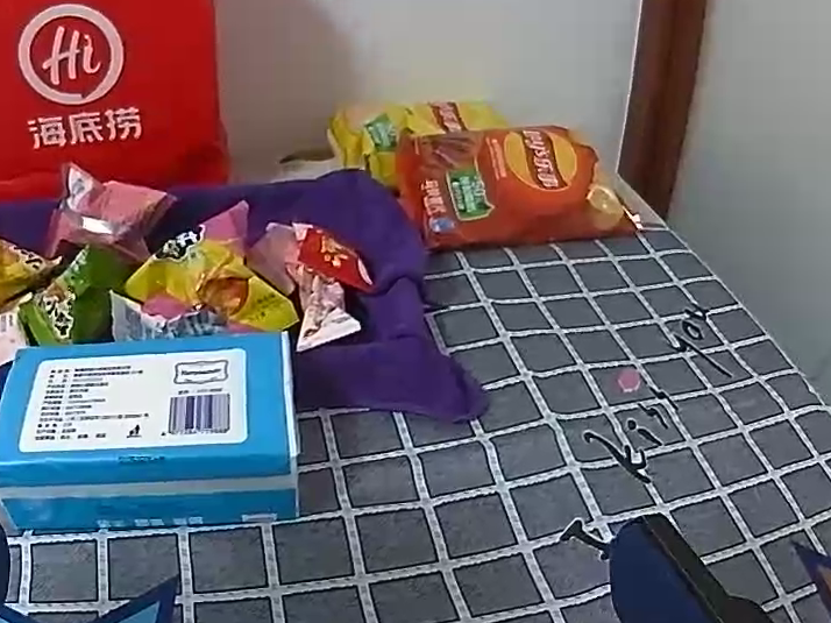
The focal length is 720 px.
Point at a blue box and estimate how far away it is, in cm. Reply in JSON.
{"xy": [151, 431], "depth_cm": 33.6}
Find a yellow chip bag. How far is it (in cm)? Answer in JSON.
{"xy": [364, 131], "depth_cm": 61.3}
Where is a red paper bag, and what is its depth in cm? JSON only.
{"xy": [73, 11], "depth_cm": 48.6}
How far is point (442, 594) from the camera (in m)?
0.322
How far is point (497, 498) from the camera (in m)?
0.366
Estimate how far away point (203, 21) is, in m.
0.510
